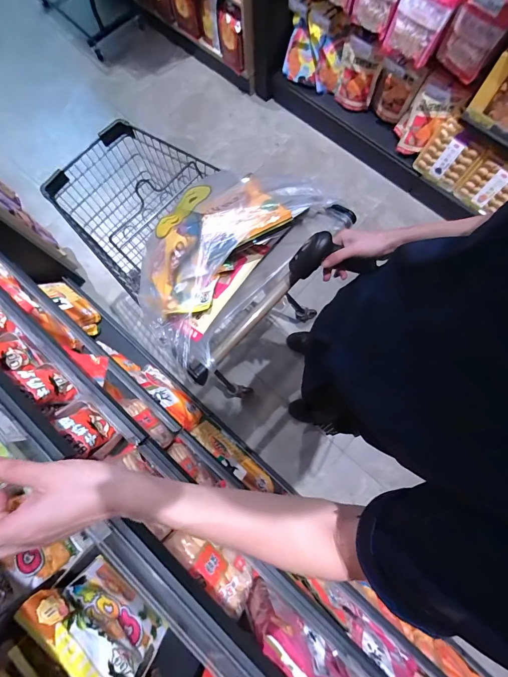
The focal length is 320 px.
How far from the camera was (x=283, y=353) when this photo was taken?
1.580 metres

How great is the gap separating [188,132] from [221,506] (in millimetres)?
2055

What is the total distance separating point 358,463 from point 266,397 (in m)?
0.491

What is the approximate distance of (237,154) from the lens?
1827mm

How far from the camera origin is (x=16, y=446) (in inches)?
14.66

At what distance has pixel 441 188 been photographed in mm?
1547

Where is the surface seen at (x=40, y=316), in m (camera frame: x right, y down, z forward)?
(-0.558, -0.057, 0.849)

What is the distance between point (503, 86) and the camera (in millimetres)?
1122

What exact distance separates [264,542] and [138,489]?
0.130m

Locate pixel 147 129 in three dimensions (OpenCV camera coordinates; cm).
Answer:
(-60.0, -117.8, 182.5)

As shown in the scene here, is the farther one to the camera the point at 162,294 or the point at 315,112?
the point at 315,112

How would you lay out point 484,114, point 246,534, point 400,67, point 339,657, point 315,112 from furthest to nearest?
point 315,112 > point 400,67 > point 484,114 > point 339,657 > point 246,534

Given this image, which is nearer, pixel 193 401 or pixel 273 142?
pixel 193 401

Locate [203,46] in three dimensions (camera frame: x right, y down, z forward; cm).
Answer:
(-29.3, -168.6, 186.8)

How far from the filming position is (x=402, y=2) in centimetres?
112.9

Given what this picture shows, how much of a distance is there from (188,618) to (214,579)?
167 mm

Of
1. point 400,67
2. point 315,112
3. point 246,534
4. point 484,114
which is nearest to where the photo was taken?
point 246,534

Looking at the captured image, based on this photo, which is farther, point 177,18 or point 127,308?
point 177,18

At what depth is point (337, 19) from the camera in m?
1.405

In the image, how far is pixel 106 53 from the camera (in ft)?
6.554

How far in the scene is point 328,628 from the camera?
2.030ft

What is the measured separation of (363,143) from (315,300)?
0.836 metres

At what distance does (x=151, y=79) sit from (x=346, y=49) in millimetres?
1172
